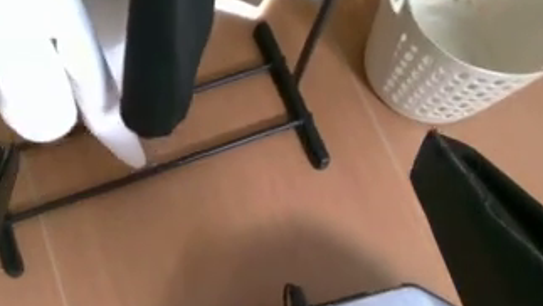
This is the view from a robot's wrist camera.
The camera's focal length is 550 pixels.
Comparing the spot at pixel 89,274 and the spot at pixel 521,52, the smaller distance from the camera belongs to the spot at pixel 89,274.
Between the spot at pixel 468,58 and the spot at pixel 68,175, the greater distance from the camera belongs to the spot at pixel 468,58.
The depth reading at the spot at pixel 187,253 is 1.24 m.
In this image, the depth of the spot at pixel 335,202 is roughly 1.32 m.
